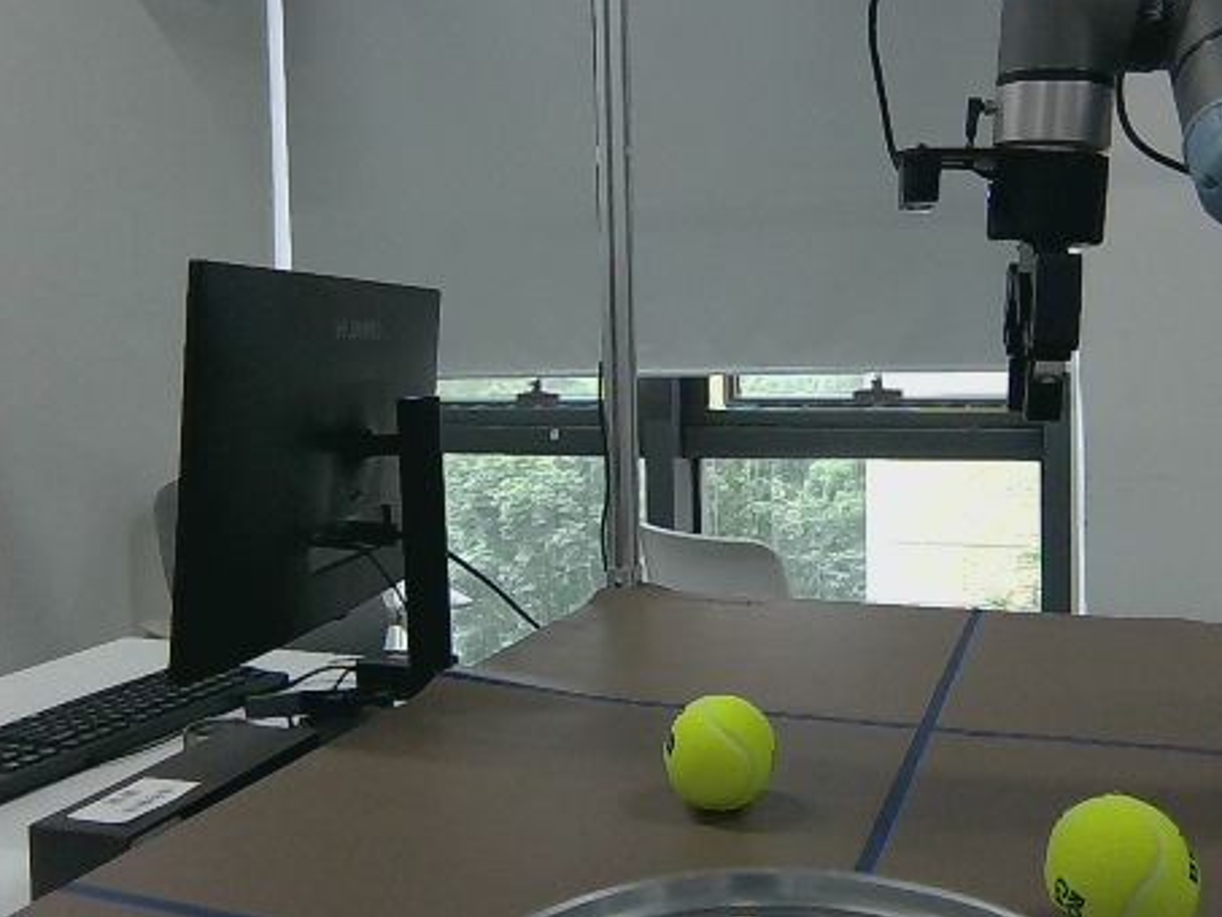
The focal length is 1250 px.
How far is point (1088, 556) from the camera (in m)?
2.346
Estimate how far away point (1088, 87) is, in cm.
75.3
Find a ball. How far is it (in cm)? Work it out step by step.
Position in the image: (1118, 867)
Edge pixels: (1045, 872), (1199, 872)
Apparent size = 1199 - 1045 = 154 px
Physical size ≈ 6.8 cm
Distance from the camera = focal length * physical size / apparent size = 1250 * 6.8 / 154 = 55.2 cm
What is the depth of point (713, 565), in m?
2.098
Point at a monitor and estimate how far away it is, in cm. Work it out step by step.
Position in the image: (308, 422)
Edge pixels: (311, 630), (329, 275)
Apparent size = sqrt((329 - 311)^2 + (630 - 275)^2) = 355 px
Physical size ≈ 31.4 cm
Distance from the camera = focal length * physical size / apparent size = 1250 * 31.4 / 355 = 110.6 cm
